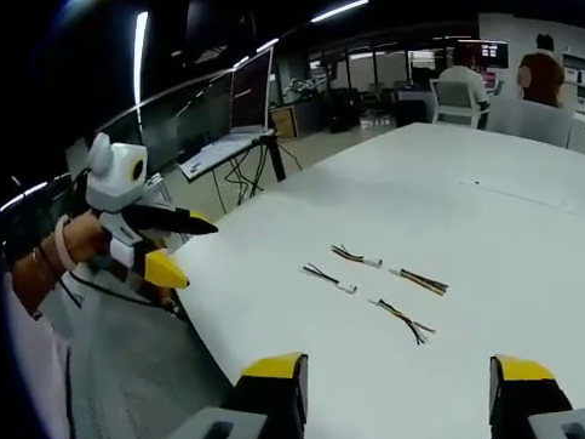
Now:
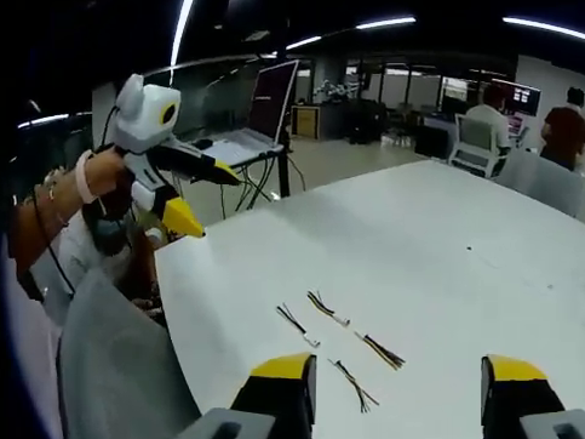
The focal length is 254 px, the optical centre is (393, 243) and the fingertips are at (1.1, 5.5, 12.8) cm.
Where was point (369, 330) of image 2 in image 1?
[402, 264]
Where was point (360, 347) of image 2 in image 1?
[398, 282]
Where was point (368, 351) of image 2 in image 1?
[408, 283]
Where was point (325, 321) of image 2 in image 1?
[356, 268]
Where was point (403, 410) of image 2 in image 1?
[459, 335]
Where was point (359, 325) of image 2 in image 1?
[391, 263]
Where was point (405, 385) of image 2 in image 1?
[456, 308]
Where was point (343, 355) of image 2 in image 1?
[383, 293]
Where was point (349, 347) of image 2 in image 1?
[387, 284]
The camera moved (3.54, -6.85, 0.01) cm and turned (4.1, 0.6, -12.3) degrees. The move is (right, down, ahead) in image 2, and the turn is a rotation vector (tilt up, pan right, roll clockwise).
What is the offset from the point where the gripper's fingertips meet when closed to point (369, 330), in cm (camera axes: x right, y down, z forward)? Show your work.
Match in image 1: (402, 264)
Lens distortion: too large to triangulate
Estimated depth ≈ 35.6 cm
Right of the camera ≈ -3.5 cm
Down from the camera ≈ 12.8 cm
From the fingertips = (right, down, depth) - fingertips = (-3.5, 12.8, 35.6) - (1.1, 5.5, 12.8) = (-4.6, 7.3, 22.8) cm
Is that point where the fingertips would close? no
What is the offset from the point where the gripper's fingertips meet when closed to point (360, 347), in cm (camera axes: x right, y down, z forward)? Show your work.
Match in image 1: (398, 282)
Lens distortion: too large to triangulate
Estimated depth ≈ 32.8 cm
Right of the camera ≈ -4.6 cm
Down from the camera ≈ 14.4 cm
From the fingertips = (right, down, depth) - fingertips = (-4.6, 14.4, 32.8) - (1.1, 5.5, 12.8) = (-5.7, 8.9, 20.0) cm
Is that point where the fingertips would close? no
